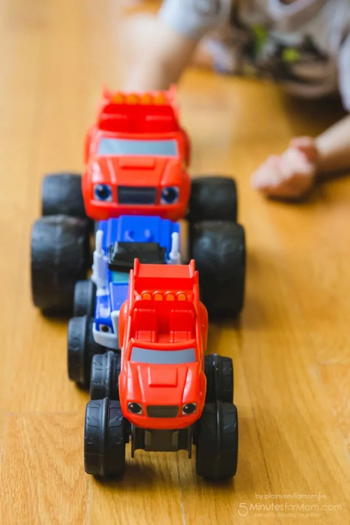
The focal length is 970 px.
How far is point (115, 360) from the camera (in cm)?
66.3
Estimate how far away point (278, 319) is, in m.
0.787
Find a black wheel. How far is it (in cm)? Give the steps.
Pixel: (58, 261)
Opposite edges: (51, 314), (63, 215)
Span in pixels = √((63 - 51)² + (314 - 215)²) = 100 px
True span ≈ 7.7 cm
Depth = focal length · true span / span in pixels = 970 · 7.7 / 100 = 74.7 cm
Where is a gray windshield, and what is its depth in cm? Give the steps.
Pixel: (137, 148)
Opposite edges: (98, 147), (177, 149)
Span in pixels = √((177 - 98)² + (149 - 147)²) = 79 px
True span ≈ 6.3 cm
Depth = focal length · true span / span in pixels = 970 · 6.3 / 79 = 77.4 cm
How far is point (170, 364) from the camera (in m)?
0.622
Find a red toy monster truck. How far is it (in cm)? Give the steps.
Pixel: (161, 380)
Opposite edges: (161, 450), (163, 265)
Span in pixels = √((163 - 161)² + (450 - 265)²) = 185 px
True span ≈ 12.0 cm
Depth = focal length · true span / span in pixels = 970 · 12.0 / 185 = 62.9 cm
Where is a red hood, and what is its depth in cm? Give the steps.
Pixel: (138, 171)
Opposite edges: (94, 170), (179, 172)
Span in pixels = √((179 - 94)² + (172 - 170)²) = 85 px
True span ≈ 6.5 cm
Depth = focal length · true span / span in pixels = 970 · 6.5 / 85 = 74.2 cm
